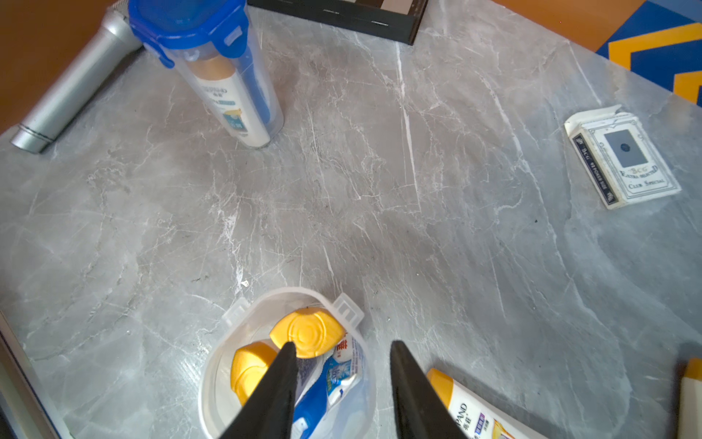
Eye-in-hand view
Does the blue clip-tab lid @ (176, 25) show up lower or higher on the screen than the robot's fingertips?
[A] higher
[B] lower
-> [A]
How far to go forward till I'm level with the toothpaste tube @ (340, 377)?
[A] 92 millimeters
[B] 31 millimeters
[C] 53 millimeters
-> [B]
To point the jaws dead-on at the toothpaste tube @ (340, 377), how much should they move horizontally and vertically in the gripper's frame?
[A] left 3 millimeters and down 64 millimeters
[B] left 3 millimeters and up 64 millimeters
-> [A]
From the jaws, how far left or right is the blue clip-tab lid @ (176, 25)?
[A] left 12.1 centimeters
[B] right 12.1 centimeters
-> [A]
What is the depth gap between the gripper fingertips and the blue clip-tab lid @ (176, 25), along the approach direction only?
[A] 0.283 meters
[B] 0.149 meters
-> [B]
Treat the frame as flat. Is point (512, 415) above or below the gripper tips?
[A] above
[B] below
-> [B]
